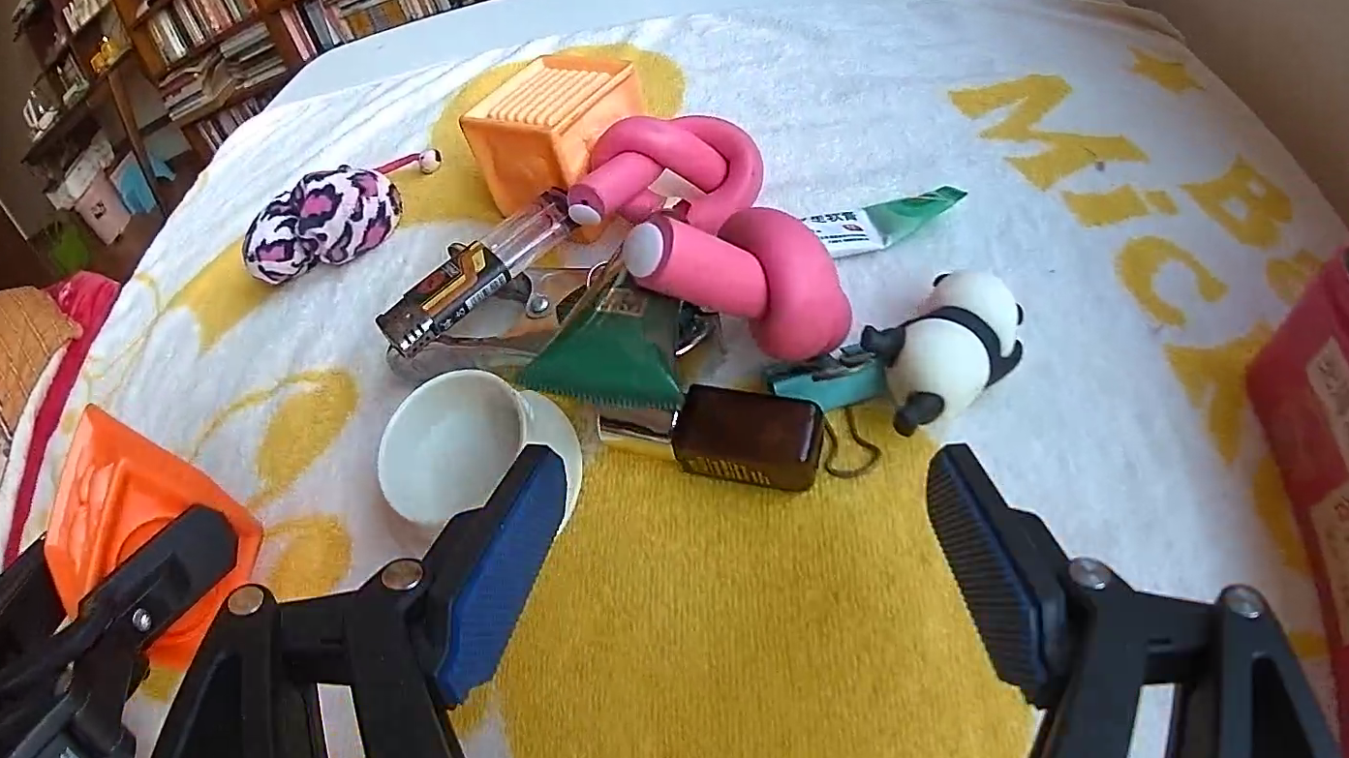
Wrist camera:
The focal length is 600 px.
(1) If the arm carries something sideways from the pink knotted tube to the orange cube near <548, 130>, which direction does it move across the picture, right or left?
Solution: left
(2) For a person standing opposite the camera and facing it, which side of the lighter is the pink knotted tube on from their point of view, right or left?
Solution: left
(3) If the camera image is displayed rotated a half-turn, which side, left or right, would the white cup be on relative to the panda toy?
Solution: right
(4) Would the white cup need a longer hook than the green sachet near <612, 357> to pull it in to the camera?
Solution: yes
(5) To crop the orange cube near <548, 130> out of the photo while keeping the green sachet near <612, 357>, which edge should you trim from: top or bottom?
Solution: top
(6) If the brown bottle near <746, 439> tows the lighter behind it, which way is the pair heading in the image, right or left?
Solution: right
